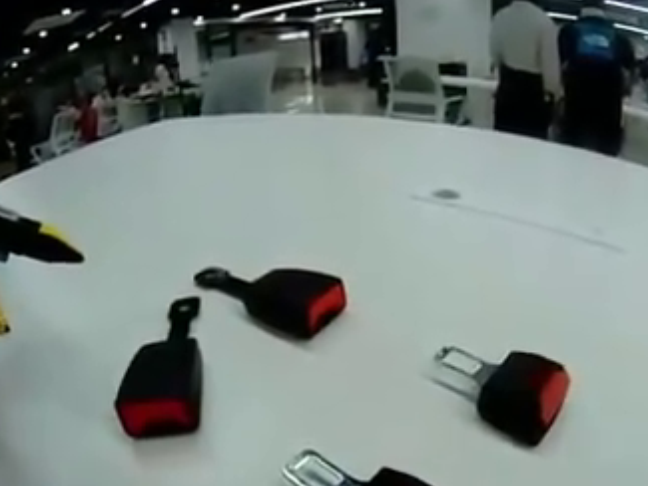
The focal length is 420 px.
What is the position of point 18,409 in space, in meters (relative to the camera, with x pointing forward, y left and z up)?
(0.257, 0.250, -0.119)

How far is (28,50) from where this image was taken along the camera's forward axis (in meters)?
4.747

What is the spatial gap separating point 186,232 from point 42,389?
30.7 centimetres

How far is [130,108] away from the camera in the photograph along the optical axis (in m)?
4.218

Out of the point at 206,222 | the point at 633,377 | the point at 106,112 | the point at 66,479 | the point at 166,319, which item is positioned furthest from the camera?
the point at 106,112

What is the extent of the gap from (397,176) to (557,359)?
19.22 inches

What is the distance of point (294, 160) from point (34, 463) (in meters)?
0.739

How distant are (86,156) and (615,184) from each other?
1665 millimetres

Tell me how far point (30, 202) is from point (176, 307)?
0.872 metres

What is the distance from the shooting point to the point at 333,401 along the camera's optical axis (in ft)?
0.844

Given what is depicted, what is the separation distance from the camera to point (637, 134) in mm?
2171

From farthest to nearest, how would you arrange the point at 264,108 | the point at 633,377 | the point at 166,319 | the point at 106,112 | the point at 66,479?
1. the point at 106,112
2. the point at 264,108
3. the point at 166,319
4. the point at 633,377
5. the point at 66,479

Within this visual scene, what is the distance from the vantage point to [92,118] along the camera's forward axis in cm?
409.8

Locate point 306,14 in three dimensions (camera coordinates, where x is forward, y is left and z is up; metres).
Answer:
(5.632, 0.275, 3.426)

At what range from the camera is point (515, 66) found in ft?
7.264

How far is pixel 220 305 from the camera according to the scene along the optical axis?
0.374m

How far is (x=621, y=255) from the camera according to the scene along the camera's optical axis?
43.3cm

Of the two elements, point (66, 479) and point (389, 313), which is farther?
point (389, 313)

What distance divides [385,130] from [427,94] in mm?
1480

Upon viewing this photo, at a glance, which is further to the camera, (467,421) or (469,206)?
(469,206)

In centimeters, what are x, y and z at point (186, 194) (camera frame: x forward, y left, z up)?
(72.1, 24.1, 9.3)

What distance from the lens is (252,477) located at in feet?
0.674

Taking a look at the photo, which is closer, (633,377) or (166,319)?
(633,377)
